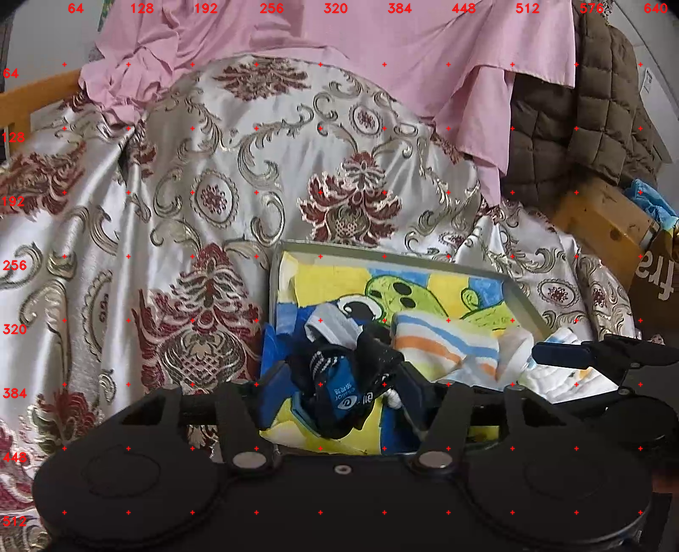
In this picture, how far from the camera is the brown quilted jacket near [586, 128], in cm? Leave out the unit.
47.2
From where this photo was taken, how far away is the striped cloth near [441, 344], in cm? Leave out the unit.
27.5
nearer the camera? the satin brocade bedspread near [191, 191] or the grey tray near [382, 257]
satin brocade bedspread
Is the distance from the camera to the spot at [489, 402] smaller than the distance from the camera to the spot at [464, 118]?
Yes.
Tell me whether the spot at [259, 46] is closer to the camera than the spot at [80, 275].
No.
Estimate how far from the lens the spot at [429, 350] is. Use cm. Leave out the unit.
27.1
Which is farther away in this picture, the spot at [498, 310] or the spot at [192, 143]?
spot at [498, 310]
